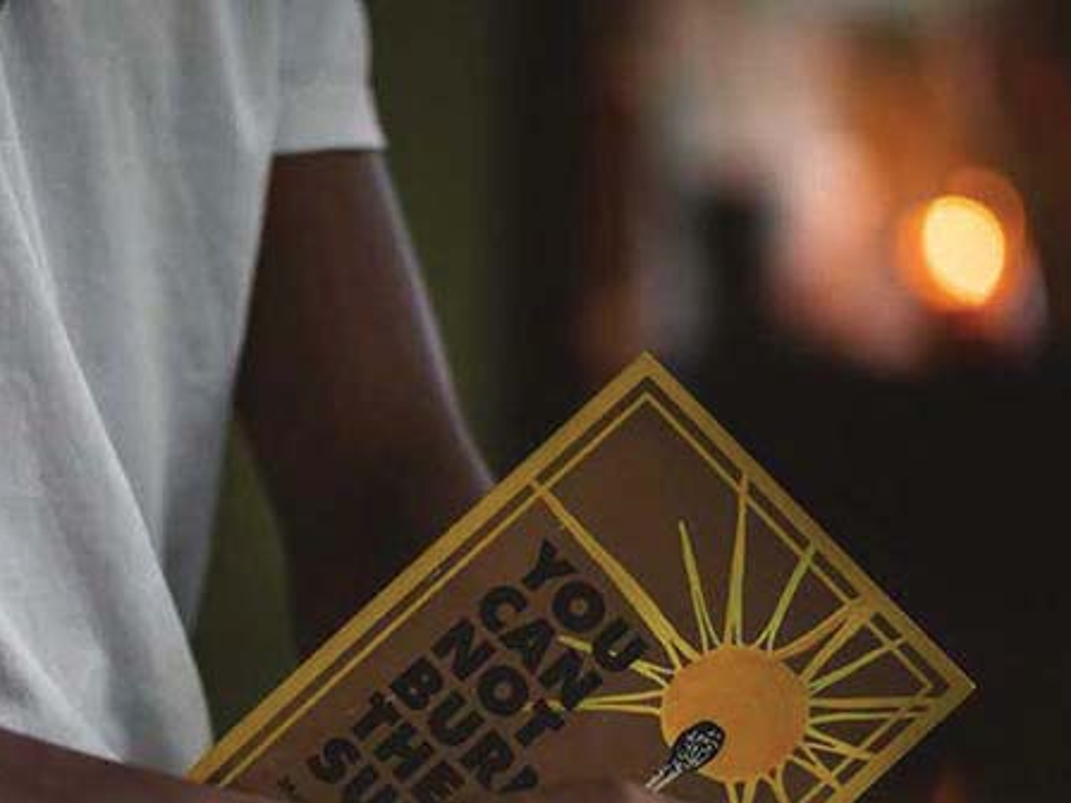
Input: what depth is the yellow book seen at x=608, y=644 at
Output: 35.9 in, roughly.
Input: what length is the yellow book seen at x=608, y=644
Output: About 7.9 in, I think.
